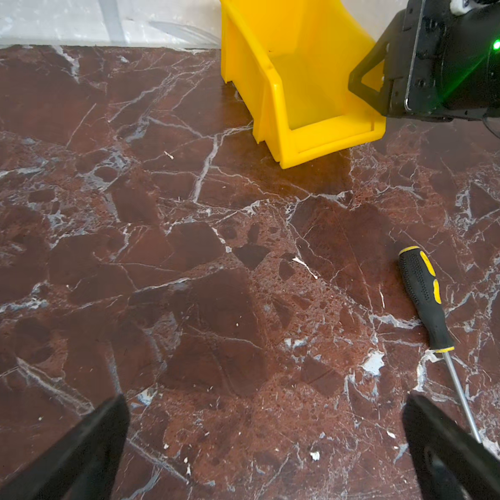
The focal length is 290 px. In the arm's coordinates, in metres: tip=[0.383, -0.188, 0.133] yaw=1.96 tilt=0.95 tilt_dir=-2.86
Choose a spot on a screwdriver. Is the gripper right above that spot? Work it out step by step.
Screwdriver: at (417, 270)
Spot straight below the gripper: (238, 414)
Offset right in the picture: about 0.147 m
Offset up in the picture: about 0.100 m
Picture right, in the arm's axes = (cos(yaw), sin(yaw)) = (cos(1.96), sin(1.96)) = (-0.379, 0.925)
Picture up, in the arm's axes = (-sin(yaw), cos(yaw)) = (-0.925, -0.379)
Move = offset right * picture right + offset up * picture up = 0.147 * (-0.379, 0.925) + 0.100 * (-0.925, -0.379) = (-0.148, 0.098) m
New position = tip + move = (0.383, -0.188) + (-0.148, 0.098) = (0.235, -0.090) m
Length of the move = sqrt((-0.148)^2 + 0.098^2) = 0.178 m
Lined up (within 0.02 m)? 0.178 >= 0.02, so no
